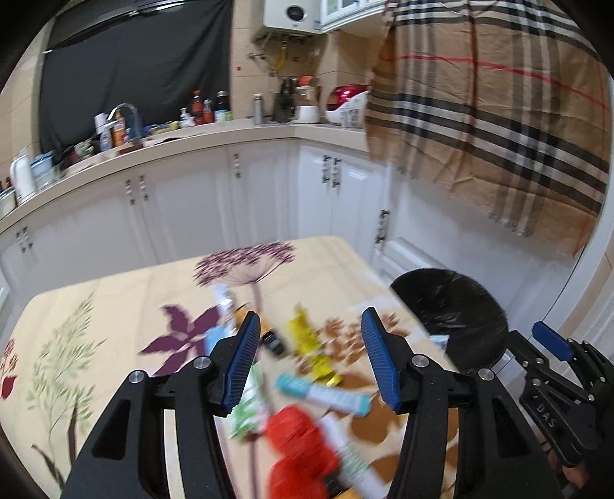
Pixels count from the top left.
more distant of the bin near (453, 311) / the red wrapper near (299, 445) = The bin
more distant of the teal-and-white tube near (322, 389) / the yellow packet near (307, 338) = The yellow packet
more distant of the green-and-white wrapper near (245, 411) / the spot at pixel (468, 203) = The spot at pixel (468, 203)
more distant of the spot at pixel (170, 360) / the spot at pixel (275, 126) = The spot at pixel (275, 126)
